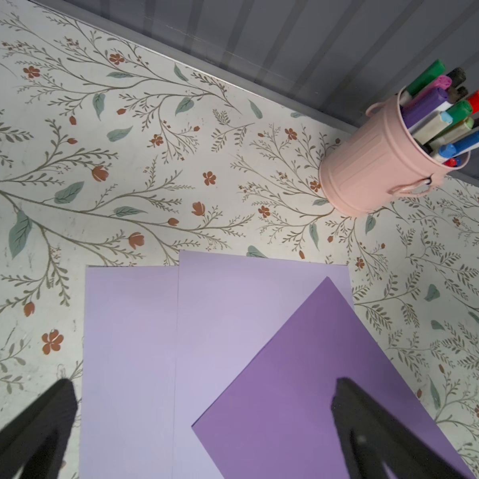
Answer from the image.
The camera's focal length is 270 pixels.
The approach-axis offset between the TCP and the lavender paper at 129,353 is 10 cm.
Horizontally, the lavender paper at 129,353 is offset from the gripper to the left.
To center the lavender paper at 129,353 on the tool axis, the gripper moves 6 cm left and 10 cm down.
